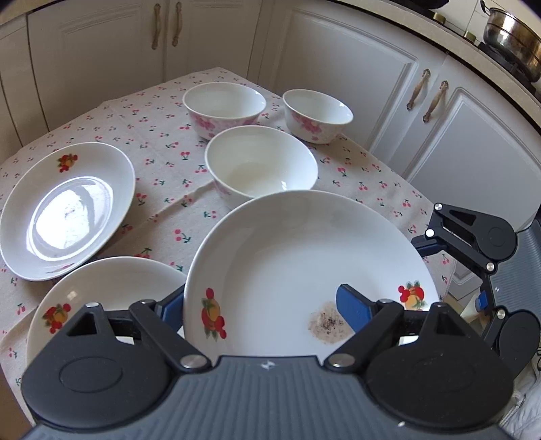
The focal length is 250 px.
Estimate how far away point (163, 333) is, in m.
0.073
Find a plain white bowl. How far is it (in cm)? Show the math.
Position in the image: (260, 169)
Endpoints: (210, 173), (308, 148)
Size in the image = √((308 - 210)² + (173 - 148)²) = 101 px
True size ≈ 10.7 cm
Distance from the camera = focal length · true size / size in the image = 250 · 10.7 / 101 = 26.5 cm
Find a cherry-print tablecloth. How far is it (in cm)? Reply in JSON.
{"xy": [162, 142], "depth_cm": 30.9}
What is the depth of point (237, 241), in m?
0.159
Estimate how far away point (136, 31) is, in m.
0.439
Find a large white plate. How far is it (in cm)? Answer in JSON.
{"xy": [297, 257], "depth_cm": 17.3}
